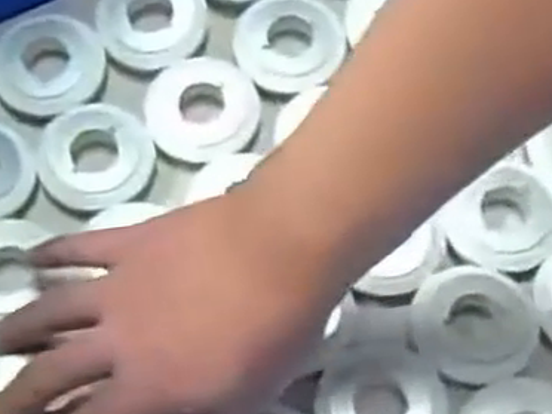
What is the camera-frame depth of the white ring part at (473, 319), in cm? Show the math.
Edges: (409, 327), (539, 327)
Real size parallel to the image plane ≈ 6.0 cm
Size in pixels = 539 - 409 = 130 px
Focal length ≈ 1010 px
Distance = focal length * real size / size in pixels = 1010 * 6.0 / 130 = 46.6 cm
